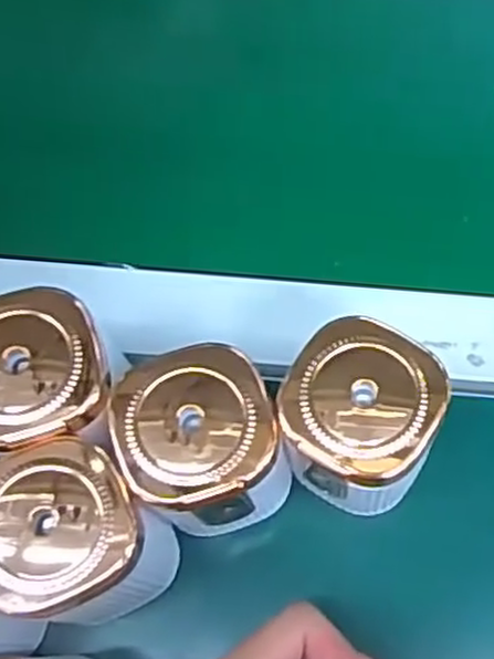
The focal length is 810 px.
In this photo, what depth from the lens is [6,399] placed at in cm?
32.2

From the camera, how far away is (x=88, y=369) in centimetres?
29.0

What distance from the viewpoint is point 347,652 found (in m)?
0.268

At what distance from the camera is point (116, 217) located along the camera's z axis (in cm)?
106.4

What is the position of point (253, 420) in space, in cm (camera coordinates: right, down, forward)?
(0.3, 3.1, 27.7)

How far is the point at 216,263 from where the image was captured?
3.474 feet

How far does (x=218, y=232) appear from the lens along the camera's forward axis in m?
1.026

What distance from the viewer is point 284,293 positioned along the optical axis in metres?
0.366

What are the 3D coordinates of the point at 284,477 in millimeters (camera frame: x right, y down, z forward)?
(16, 62, 334)

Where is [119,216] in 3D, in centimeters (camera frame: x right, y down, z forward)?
(-15.3, -13.6, 106.5)

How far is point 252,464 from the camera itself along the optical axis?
10.77 inches

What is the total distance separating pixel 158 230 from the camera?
1.068 meters
